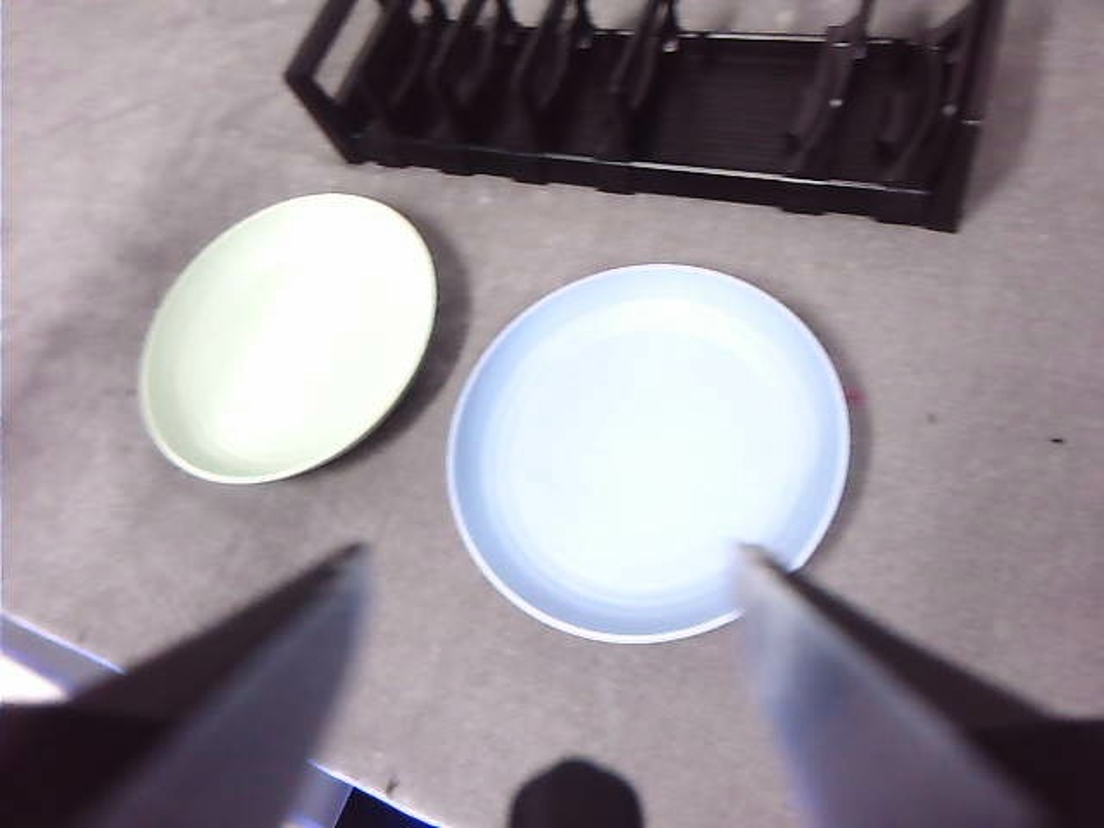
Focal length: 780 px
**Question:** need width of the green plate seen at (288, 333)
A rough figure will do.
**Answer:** approx. 200 mm

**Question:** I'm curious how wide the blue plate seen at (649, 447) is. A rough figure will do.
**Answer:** approx. 201 mm

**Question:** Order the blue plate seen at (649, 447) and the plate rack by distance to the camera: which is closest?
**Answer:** the blue plate

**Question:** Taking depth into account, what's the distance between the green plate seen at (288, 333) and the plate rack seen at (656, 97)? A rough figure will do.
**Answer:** approx. 277 mm

